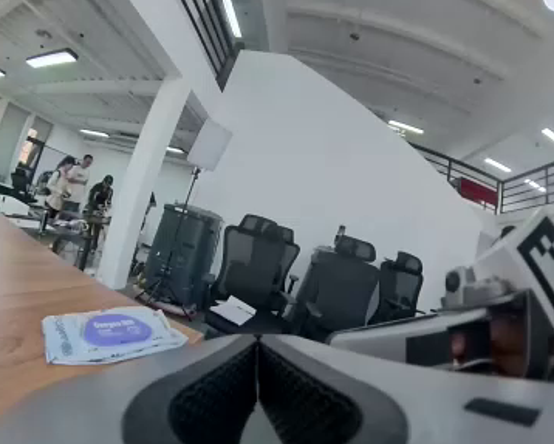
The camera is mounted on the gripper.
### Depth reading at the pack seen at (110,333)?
0.29 meters

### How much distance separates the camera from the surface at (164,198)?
3.81 meters

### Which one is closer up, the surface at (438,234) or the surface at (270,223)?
The surface at (270,223)

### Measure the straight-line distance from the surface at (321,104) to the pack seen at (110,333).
3.27 meters

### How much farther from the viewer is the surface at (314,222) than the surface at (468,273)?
2.59 meters

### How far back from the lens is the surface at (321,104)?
2.92 meters

